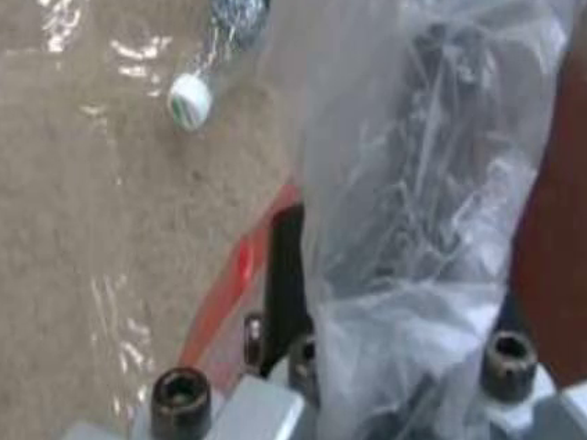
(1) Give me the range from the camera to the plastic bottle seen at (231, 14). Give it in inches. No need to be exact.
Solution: ~21 inches.
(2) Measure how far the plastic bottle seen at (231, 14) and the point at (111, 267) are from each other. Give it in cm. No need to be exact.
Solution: ~18 centimetres.
